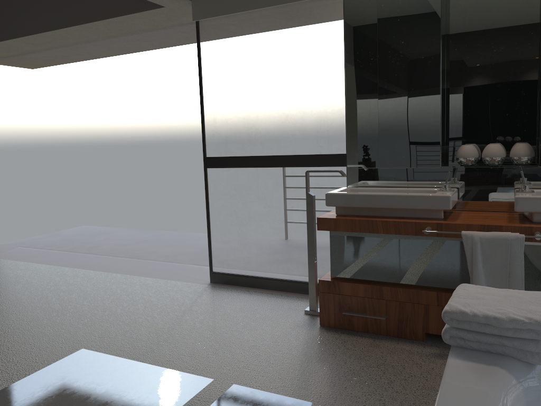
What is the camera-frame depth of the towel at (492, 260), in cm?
242.7
